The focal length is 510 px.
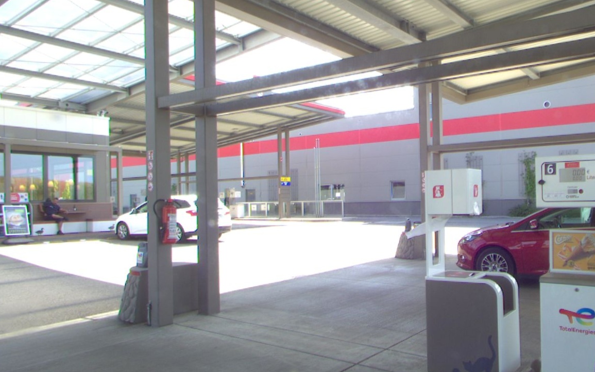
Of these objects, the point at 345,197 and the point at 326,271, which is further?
the point at 345,197

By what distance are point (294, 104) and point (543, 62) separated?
9.17ft

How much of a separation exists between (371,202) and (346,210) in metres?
2.27

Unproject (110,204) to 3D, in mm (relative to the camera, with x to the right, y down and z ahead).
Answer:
(-7307, 717, 21373)

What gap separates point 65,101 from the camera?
801 inches

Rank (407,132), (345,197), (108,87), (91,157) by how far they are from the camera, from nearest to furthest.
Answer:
(108,87) < (91,157) < (407,132) < (345,197)

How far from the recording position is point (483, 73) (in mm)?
4355

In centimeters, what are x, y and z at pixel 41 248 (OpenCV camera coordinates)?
(-710, 170, 1543)

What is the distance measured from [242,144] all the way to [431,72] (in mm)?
40139

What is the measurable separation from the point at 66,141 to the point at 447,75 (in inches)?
730

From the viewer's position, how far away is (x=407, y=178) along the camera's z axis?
33.9 m

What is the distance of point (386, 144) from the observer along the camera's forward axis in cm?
3505

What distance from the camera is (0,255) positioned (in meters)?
13.8

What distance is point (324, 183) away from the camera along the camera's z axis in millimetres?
38528

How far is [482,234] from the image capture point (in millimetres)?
8184

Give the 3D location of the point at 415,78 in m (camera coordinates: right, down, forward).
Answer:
(1.12, -0.97, 4.65)

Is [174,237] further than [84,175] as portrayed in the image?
No

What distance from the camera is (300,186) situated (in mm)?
40212

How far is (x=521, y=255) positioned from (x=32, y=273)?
9.37 metres

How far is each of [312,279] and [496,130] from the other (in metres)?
24.4

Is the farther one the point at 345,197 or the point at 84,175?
the point at 345,197

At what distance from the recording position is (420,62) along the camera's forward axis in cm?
402

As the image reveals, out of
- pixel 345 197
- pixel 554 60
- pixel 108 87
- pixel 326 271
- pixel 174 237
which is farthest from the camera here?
pixel 345 197
